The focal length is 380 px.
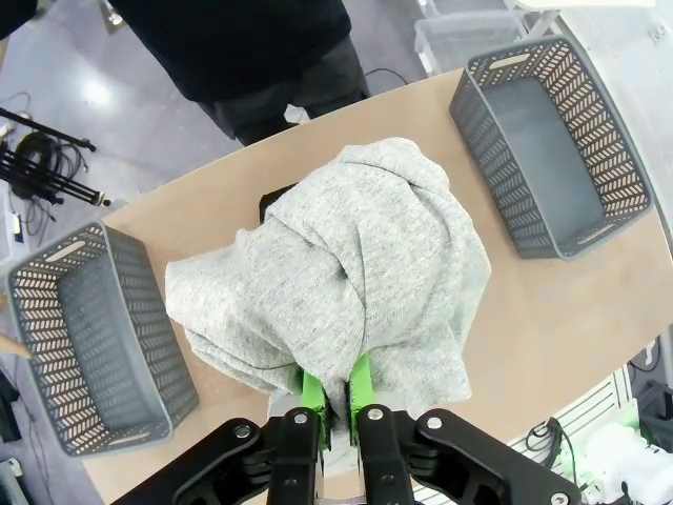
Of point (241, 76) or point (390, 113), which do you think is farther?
point (241, 76)

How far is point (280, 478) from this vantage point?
0.08m

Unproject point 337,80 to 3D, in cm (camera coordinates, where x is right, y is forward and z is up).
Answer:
(0.3, 74.1, 36.2)

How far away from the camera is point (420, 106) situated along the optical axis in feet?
1.85

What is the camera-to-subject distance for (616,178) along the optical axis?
19.20 inches

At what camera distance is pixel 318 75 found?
27.85 inches

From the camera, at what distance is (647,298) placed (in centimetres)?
53.6

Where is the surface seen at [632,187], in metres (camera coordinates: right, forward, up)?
(0.464, 0.460, 0.103)

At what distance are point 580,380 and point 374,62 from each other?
145.1cm

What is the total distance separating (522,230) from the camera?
0.50 metres

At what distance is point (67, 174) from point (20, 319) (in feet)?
4.61

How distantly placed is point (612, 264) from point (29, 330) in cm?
96.1

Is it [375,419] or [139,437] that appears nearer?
[375,419]

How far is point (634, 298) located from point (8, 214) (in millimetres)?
2233

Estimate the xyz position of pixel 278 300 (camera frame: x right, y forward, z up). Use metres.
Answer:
(-0.018, 0.116, -0.014)

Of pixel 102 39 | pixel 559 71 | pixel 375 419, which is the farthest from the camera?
pixel 102 39

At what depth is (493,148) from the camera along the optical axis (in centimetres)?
47.7

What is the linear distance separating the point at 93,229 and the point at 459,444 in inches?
20.28

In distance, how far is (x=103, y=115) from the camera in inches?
59.11

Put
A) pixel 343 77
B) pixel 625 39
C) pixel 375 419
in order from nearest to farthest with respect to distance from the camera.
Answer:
pixel 375 419, pixel 343 77, pixel 625 39

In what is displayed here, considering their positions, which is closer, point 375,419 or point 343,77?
point 375,419

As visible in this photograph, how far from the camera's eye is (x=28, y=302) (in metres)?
0.46

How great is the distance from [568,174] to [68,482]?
2313 mm
